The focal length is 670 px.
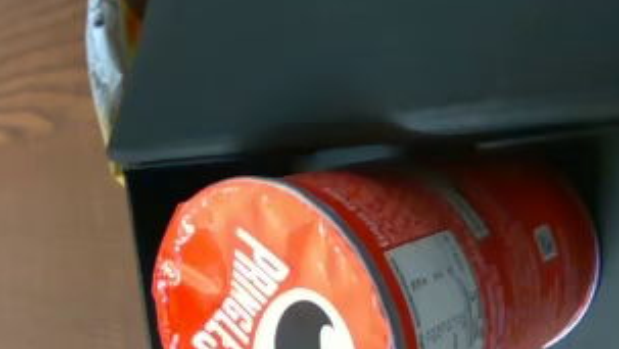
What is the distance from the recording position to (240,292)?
14.3cm

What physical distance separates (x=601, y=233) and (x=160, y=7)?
0.144 meters

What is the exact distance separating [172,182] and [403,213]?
0.094m

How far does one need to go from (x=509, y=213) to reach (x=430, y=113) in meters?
0.046

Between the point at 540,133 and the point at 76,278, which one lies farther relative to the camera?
the point at 76,278

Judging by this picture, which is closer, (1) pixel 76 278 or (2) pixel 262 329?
(2) pixel 262 329

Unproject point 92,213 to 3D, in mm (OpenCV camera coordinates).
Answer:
(-123, 22, 365)

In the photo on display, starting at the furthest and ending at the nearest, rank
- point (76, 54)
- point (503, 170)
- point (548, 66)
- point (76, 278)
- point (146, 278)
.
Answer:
point (76, 278), point (76, 54), point (146, 278), point (503, 170), point (548, 66)

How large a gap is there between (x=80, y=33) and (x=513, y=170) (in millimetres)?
256

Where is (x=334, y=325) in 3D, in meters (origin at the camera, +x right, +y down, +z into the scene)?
(0.005, 0.029, 0.128)

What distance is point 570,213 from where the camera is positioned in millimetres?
181

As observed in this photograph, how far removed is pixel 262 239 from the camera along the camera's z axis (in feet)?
0.444

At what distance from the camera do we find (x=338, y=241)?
0.406 feet

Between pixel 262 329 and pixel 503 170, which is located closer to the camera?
pixel 262 329

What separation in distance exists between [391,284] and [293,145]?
0.146 feet

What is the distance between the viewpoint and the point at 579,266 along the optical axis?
0.180 metres

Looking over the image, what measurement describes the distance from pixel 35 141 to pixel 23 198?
4.6 centimetres

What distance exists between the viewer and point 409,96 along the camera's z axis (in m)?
0.133

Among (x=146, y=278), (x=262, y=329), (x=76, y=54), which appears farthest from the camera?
(x=76, y=54)

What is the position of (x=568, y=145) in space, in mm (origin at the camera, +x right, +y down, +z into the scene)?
(71, -7, 192)

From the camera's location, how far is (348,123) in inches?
5.58

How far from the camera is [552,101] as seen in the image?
4.49 inches

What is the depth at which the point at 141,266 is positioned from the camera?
0.204m
